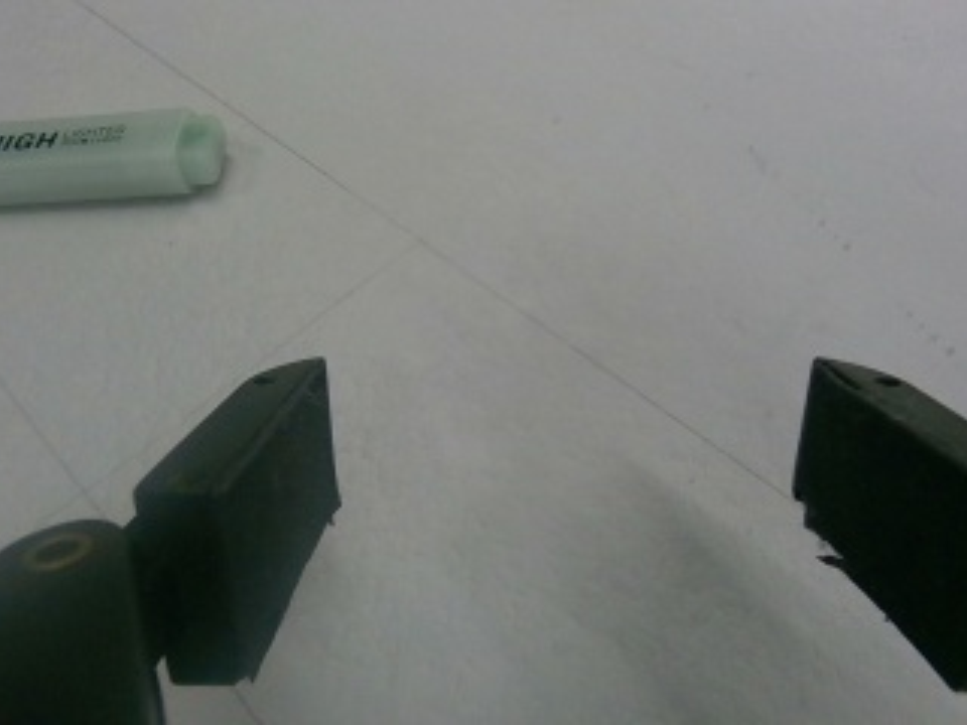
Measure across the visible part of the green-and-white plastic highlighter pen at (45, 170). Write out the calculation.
True size ≈ 2.2 cm
Edges: (43, 123), (48, 204)
Size in the image = √((48 - 43)² + (204 - 123)²) = 81 px
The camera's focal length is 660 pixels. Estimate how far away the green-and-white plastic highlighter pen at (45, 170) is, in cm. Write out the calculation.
Distance from the camera = focal length · true size / size in the image = 660 · 2.2 / 81 = 17.9 cm
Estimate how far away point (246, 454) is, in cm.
7.0
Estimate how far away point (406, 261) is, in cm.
16.5
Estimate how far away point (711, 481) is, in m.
0.132
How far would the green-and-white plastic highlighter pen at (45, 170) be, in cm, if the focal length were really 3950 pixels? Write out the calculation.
Distance from the camera = focal length · true size / size in the image = 3950 · 2.2 / 81 = 107.3 cm
